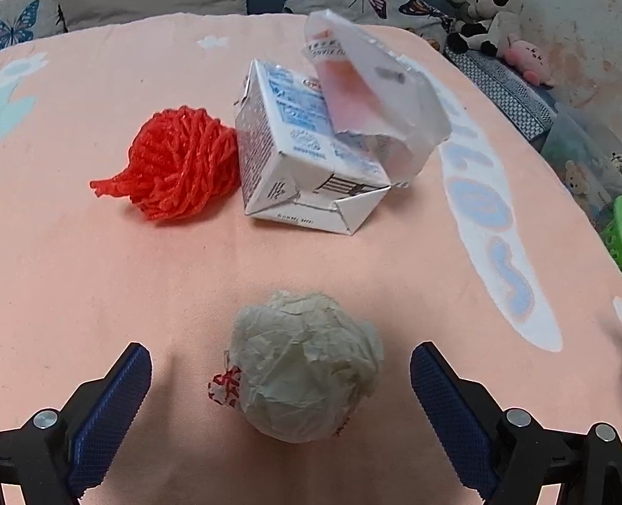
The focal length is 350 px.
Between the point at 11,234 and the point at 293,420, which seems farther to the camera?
the point at 11,234

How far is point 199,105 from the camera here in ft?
0.84

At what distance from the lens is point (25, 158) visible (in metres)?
0.19

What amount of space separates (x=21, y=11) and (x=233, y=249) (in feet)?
4.00

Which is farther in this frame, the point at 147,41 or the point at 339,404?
the point at 147,41

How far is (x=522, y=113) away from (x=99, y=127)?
111.5 cm

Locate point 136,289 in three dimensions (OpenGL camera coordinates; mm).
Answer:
(-82, -18, -152)

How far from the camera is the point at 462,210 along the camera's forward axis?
0.774ft

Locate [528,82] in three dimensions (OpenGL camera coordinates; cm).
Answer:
(76.8, 57.8, -95.0)

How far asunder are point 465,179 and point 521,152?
128 mm

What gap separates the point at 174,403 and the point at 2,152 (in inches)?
9.63

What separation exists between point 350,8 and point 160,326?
45.59 inches

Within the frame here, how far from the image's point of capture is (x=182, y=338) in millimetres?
143

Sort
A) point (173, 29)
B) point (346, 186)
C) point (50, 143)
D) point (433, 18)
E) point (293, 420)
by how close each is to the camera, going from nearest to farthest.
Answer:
1. point (293, 420)
2. point (346, 186)
3. point (50, 143)
4. point (173, 29)
5. point (433, 18)

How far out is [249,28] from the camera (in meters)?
0.39

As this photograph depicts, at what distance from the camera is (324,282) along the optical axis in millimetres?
176

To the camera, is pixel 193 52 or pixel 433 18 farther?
pixel 433 18

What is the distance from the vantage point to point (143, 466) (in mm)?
106

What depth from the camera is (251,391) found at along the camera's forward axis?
0.326ft

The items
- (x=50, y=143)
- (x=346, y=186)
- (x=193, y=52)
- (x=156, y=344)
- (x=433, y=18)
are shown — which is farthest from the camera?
(x=433, y=18)

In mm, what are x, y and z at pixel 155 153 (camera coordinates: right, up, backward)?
(-71, 46, -147)

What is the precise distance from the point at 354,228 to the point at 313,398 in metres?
0.11

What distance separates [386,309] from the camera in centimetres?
17.3
